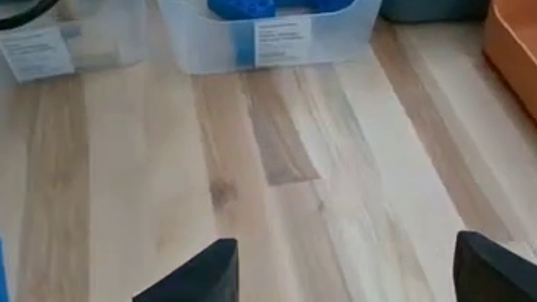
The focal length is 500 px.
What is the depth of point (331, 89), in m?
0.452
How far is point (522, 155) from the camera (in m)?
0.409
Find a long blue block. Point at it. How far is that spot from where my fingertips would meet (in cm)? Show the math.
Where the fingertips would meet: pixel (340, 260), depth ≈ 10.9 cm
Long blue block: pixel (237, 2), depth ≈ 48.3 cm
Ahead = object depth - fingertip depth = 48.3 - 10.9 = 37.4 cm
Right of the fingertips ≈ -6.3 cm
Down from the fingertips ≈ -18.6 cm
Straight-line distance = √(ahead² + right² + down²) = √(37.4² + (-6.3)² + (-18.6)²) = 42.2 cm
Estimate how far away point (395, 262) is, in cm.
34.5
